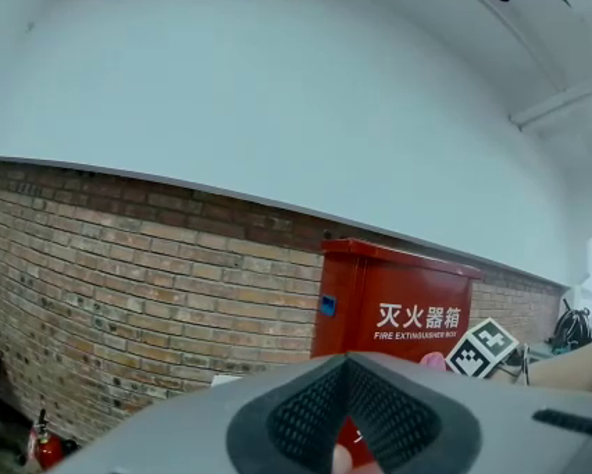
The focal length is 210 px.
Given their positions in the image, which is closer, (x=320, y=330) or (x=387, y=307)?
(x=387, y=307)

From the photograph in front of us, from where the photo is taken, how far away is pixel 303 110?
80.2cm

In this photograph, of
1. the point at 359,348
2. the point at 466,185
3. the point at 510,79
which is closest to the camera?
the point at 359,348

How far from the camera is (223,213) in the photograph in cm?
82.8

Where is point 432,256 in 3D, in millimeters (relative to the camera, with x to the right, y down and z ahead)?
(712, 98, 949)

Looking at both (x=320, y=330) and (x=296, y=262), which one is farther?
(x=296, y=262)

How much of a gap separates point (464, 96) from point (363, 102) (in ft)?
3.030

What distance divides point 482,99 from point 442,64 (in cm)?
44.3

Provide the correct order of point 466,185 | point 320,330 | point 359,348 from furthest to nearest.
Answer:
point 466,185 → point 320,330 → point 359,348

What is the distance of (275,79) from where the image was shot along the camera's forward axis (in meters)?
0.796

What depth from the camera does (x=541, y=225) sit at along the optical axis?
1.054m

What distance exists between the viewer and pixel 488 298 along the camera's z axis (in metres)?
0.996

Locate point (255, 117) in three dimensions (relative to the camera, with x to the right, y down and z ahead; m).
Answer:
(-0.170, -0.453, 0.769)

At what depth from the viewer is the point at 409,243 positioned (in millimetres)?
933

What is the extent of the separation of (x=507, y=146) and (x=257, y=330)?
2.098 meters

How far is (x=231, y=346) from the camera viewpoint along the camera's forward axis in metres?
0.768

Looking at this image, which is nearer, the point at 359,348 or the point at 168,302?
the point at 359,348

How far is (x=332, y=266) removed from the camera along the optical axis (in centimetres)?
43.6

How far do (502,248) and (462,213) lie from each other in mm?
457

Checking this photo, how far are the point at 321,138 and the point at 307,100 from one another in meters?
0.186

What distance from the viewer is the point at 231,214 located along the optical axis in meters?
0.832

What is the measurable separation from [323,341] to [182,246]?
64.4 centimetres

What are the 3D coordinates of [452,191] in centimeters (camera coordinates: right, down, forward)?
(79.6, -25.6, 89.1)
